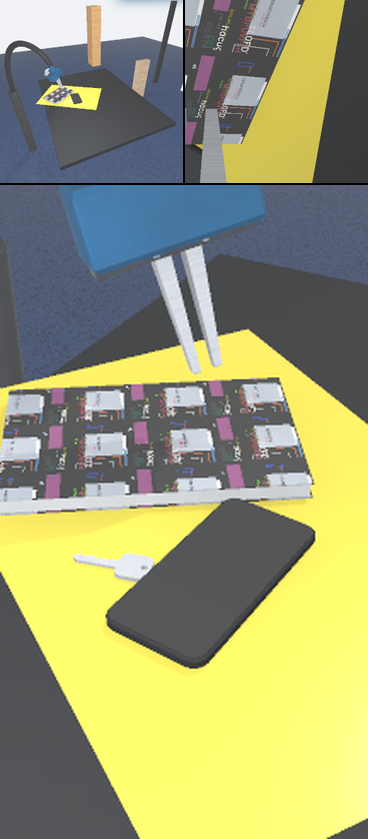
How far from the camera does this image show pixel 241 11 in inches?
6.24

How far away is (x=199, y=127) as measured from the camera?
21.0cm

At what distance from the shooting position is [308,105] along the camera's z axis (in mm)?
264

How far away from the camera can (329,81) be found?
9.93 inches
